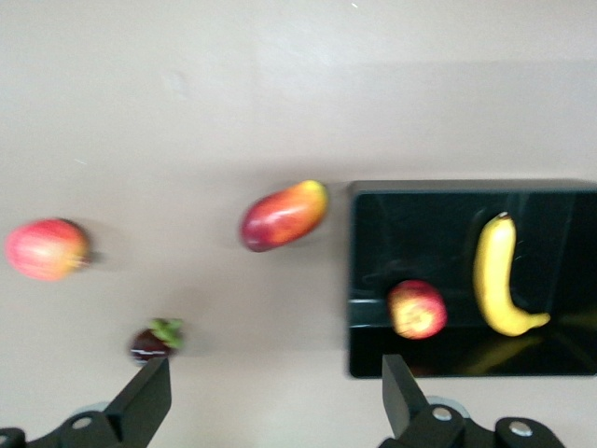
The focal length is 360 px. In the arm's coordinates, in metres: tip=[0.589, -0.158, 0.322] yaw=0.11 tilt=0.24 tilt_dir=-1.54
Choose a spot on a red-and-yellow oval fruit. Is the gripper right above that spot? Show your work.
Red-and-yellow oval fruit: pixel (281, 218)
Spot straight below the gripper: (296, 204)
Error right in the image ≈ -0.019 m
Error up in the image ≈ -0.016 m
Image right, in the arm's axes = (cos(yaw), sin(yaw)) = (cos(0.11), sin(0.11)) = (0.994, 0.110)
Image up, in the arm's axes = (-sin(yaw), cos(yaw)) = (-0.110, 0.994)
Move = error right × image right + error up × image up = -0.019 × (0.994, 0.110) + (-0.016) × (-0.110, 0.994) = (-0.017, -0.018) m
New position = tip + move = (0.589, -0.158) + (-0.017, -0.018) = (0.572, -0.176) m
Length of the move = √((-0.017)² + (-0.018)²) = 0.025 m
Lined up (within 0.02 m)? 0.025 ≥ 0.02, so no
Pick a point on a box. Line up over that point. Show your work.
Box: pixel (415, 229)
Spot straight below the gripper: (296, 204)
Error right in the image ≈ 0.158 m
Error up in the image ≈ -0.053 m
Image right, in the arm's axes = (cos(yaw), sin(yaw)) = (cos(0.11), sin(0.11)) = (0.994, 0.110)
Image up, in the arm's axes = (-sin(yaw), cos(yaw)) = (-0.110, 0.994)
Move = error right × image right + error up × image up = 0.158 × (0.994, 0.110) + (-0.053) × (-0.110, 0.994) = (0.163, -0.035) m
New position = tip + move = (0.589, -0.158) + (0.163, -0.035) = (0.752, -0.193) m
Length of the move = √(0.163² + (-0.035)²) = 0.167 m
Lined up to begin with (within 0.02 m)? 0.167 ≥ 0.02, so no
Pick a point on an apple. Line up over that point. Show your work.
Apple: pixel (415, 303)
Spot straight below the gripper: (296, 204)
Error right in the image ≈ 0.148 m
Error up in the image ≈ -0.132 m
Image right, in the arm's axes = (cos(yaw), sin(yaw)) = (cos(0.11), sin(0.11)) = (0.994, 0.110)
Image up, in the arm's axes = (-sin(yaw), cos(yaw)) = (-0.110, 0.994)
Move = error right × image right + error up × image up = 0.148 × (0.994, 0.110) + (-0.132) × (-0.110, 0.994) = (0.162, -0.115) m
New position = tip + move = (0.589, -0.158) + (0.162, -0.115) = (0.751, -0.273) m
Length of the move = √(0.162² + (-0.115)²) = 0.199 m
Lined up to begin with (within 0.02 m)? 0.199 ≥ 0.02, so no
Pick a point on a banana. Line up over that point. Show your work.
Banana: pixel (510, 321)
Spot straight below the gripper: (296, 204)
Error right in the image ≈ 0.289 m
Error up in the image ≈ -0.177 m
Image right, in the arm's axes = (cos(yaw), sin(yaw)) = (cos(0.11), sin(0.11)) = (0.994, 0.110)
Image up, in the arm's axes = (-sin(yaw), cos(yaw)) = (-0.110, 0.994)
Move = error right × image right + error up × image up = 0.289 × (0.994, 0.110) + (-0.177) × (-0.110, 0.994) = (0.307, -0.144) m
New position = tip + move = (0.589, -0.158) + (0.307, -0.144) = (0.896, -0.302) m
Length of the move = √(0.307² + (-0.144)²) = 0.339 m
Lined up to begin with (within 0.02 m)? 0.339 ≥ 0.02, so no
